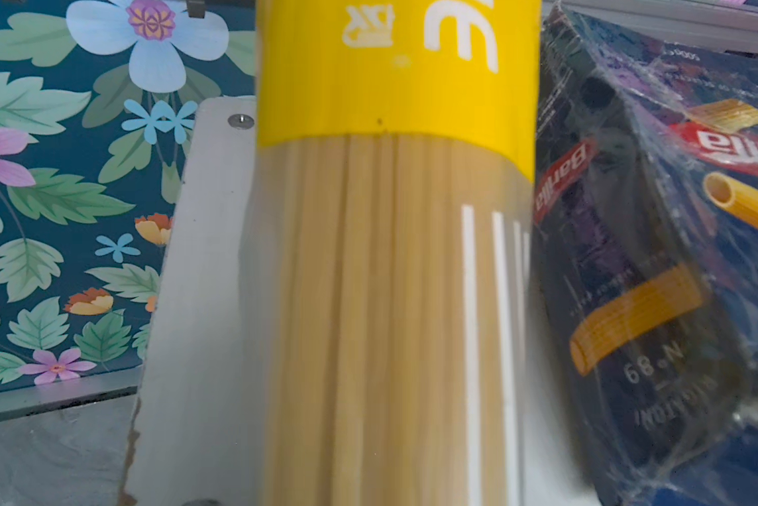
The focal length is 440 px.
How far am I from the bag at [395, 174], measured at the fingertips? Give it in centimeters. Close to 6.4cm.
